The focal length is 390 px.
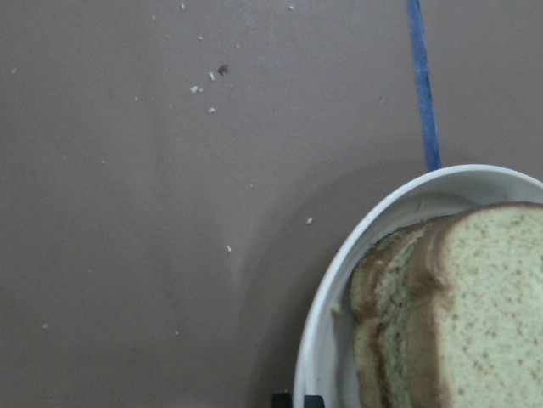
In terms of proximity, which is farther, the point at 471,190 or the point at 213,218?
the point at 471,190

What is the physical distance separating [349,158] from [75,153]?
12.0cm

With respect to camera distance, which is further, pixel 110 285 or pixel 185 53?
pixel 185 53

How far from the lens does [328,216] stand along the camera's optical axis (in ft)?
0.60

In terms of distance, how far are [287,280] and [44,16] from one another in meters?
0.14

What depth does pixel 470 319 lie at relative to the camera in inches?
5.48

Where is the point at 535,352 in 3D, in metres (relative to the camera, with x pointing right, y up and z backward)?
(0.096, -0.053, -0.142)

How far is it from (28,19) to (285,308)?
0.15 metres

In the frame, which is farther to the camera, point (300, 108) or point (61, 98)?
point (300, 108)

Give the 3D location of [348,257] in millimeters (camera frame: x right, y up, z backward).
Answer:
(32, -22, -167)

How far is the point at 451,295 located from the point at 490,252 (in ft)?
0.08

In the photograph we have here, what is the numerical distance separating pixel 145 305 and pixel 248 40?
4.88 inches

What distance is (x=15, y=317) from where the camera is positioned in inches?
5.47

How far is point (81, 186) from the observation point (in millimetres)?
151

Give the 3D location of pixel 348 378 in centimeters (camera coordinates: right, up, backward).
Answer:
(3.3, -7.4, -17.0)

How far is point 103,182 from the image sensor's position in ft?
0.50

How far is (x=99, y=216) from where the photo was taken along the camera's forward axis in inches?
5.97

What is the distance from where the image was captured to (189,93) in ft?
0.56

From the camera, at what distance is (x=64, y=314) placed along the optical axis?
0.472 feet

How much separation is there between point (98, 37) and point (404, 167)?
151mm

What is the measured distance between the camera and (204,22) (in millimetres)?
175
